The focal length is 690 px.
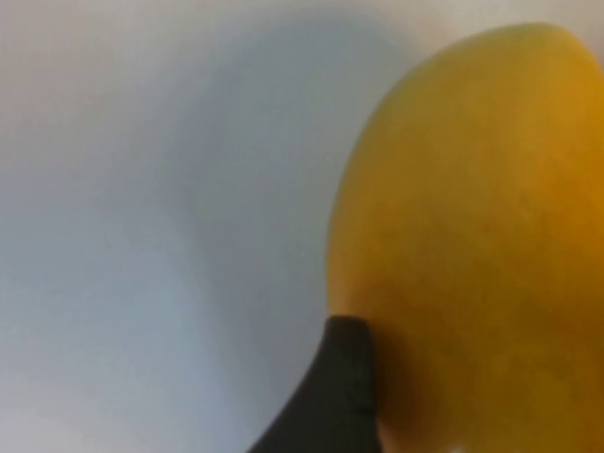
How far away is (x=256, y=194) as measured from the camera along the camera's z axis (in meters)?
0.164

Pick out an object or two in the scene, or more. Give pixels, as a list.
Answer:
- fruit [510, 263]

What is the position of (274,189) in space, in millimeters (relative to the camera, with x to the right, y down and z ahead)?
(-6, -9, 164)

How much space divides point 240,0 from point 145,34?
0.074 ft

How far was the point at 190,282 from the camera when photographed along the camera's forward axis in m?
0.167

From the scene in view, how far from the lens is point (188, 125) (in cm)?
16.1

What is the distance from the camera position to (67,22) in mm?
157

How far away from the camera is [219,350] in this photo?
0.171 meters

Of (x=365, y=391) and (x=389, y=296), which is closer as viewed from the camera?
(x=365, y=391)

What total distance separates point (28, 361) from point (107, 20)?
8.2 centimetres

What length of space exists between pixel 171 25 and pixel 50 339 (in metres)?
0.079

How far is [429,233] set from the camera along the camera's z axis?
4.01 inches

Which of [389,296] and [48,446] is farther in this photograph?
[48,446]

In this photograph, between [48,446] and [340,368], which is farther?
[48,446]

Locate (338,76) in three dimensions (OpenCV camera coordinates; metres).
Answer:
(0.008, -0.035, 0.160)

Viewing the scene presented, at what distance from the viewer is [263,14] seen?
0.157m

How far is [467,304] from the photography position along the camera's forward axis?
0.096 m
